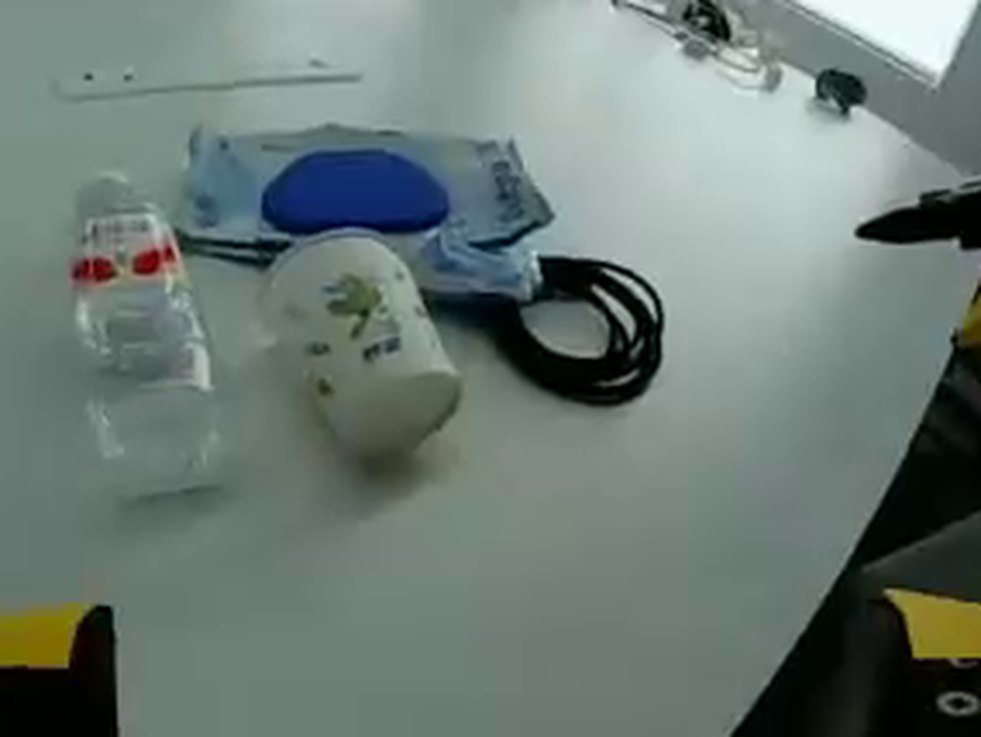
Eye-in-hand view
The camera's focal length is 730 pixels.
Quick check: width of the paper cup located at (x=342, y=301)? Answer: Best guess: 56 millimetres.
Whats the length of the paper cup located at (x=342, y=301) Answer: I'd put the paper cup located at (x=342, y=301) at 97 millimetres.
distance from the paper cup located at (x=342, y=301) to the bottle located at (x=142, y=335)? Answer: That's roughly 82 millimetres.
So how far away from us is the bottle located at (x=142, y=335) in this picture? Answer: It's about 247 millimetres away.
